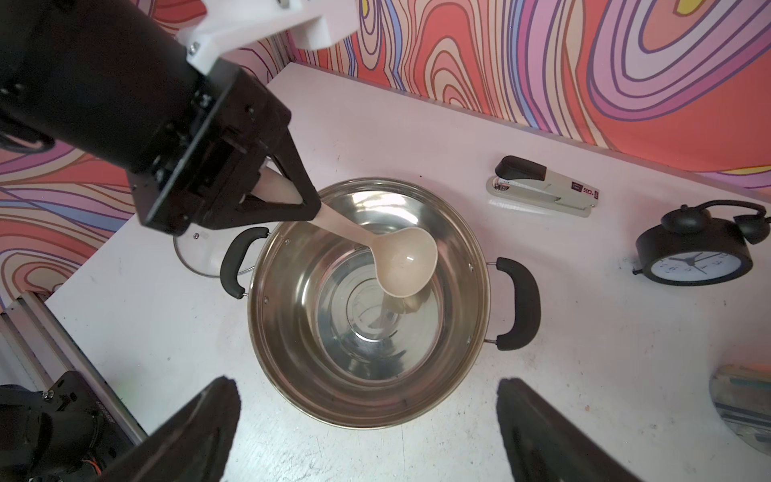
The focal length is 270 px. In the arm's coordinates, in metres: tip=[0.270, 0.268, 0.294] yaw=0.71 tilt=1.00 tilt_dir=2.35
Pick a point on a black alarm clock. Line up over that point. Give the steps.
Black alarm clock: pixel (692, 258)
Where the gripper would land: (394, 404)
Offset right in the image ≈ 0.353 m
Offset up in the image ≈ 0.139 m
Image right, in the arm's axes = (cos(yaw), sin(yaw)) = (cos(0.71), sin(0.71)) = (0.758, 0.652)
Image up, in the arm's axes = (-sin(yaw), cos(yaw)) = (-0.652, 0.758)
Move = offset right × image right + offset up × image up = 0.353 × (0.758, 0.652) + 0.139 × (-0.652, 0.758) = (0.177, 0.336) m
Target = tip + move = (0.270, 0.268) + (0.177, 0.336) = (0.447, 0.604) m
Distance to move = √(0.177² + 0.336²) = 0.380 m
Lined up already (within 0.02 m)? 0.380 ≥ 0.02, so no
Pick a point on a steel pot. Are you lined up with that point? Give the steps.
Steel pot: pixel (366, 421)
Where the gripper would land: (394, 404)
Offset right in the image ≈ -0.025 m
Offset up in the image ≈ -0.013 m
Image right, in the arm's axes = (cos(yaw), sin(yaw)) = (cos(0.71), sin(0.71)) = (0.758, 0.652)
Image up, in the arm's axes = (-sin(yaw), cos(yaw)) = (-0.652, 0.758)
Move = offset right × image right + offset up × image up = -0.025 × (0.758, 0.652) + (-0.013) × (-0.652, 0.758) = (-0.010, -0.026) m
Target = tip + move = (0.270, 0.268) + (-0.010, -0.026) = (0.260, 0.242) m
Distance to move = √((-0.010)² + (-0.026)²) = 0.028 m
Lined up (within 0.02 m)? 0.028 ≥ 0.02, so no
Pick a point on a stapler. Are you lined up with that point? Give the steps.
Stapler: pixel (542, 188)
Where the gripper would land: (394, 404)
Offset right in the image ≈ 0.234 m
Offset up in the image ≈ 0.269 m
Image right, in the arm's axes = (cos(yaw), sin(yaw)) = (cos(0.71), sin(0.71)) = (0.758, 0.652)
Image up, in the arm's axes = (-sin(yaw), cos(yaw)) = (-0.652, 0.758)
Move = offset right × image right + offset up × image up = 0.234 × (0.758, 0.652) + 0.269 × (-0.652, 0.758) = (0.002, 0.356) m
Target = tip + move = (0.270, 0.268) + (0.002, 0.356) = (0.272, 0.624) m
Distance to move = √(0.002² + 0.356²) = 0.356 m
Lined up (within 0.02 m)? 0.356 ≥ 0.02, so no
